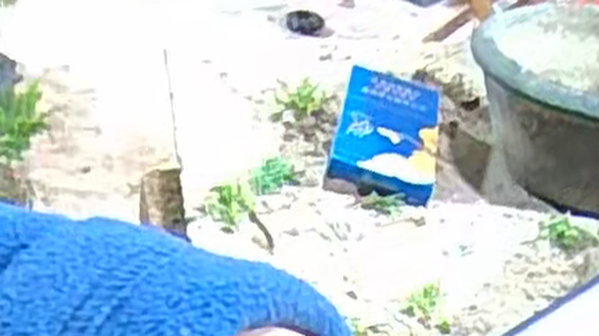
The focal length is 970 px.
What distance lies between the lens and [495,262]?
1.556ft

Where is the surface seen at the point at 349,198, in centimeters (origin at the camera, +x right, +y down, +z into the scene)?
(2.6, 1.6, 50.6)

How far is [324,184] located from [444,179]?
0.069 metres

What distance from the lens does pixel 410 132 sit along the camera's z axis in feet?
1.763

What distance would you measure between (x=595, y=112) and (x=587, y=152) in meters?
0.028

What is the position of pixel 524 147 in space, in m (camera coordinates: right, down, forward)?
(0.116, -0.010, 0.511)

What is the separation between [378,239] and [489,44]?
0.117 meters

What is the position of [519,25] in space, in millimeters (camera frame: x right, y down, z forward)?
(120, -78, 547)

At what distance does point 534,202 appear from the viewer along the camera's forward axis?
520 millimetres

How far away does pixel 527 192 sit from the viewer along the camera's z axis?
0.528 meters

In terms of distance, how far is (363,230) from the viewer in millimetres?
489

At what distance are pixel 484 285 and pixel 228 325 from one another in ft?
1.060

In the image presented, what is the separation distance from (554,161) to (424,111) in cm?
8.8

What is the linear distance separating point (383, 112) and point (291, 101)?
5.9cm

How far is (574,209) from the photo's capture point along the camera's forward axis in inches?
19.98

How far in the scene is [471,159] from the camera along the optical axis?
55.6 cm

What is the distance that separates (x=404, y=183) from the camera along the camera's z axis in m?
0.501

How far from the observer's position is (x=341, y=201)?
50.6 centimetres
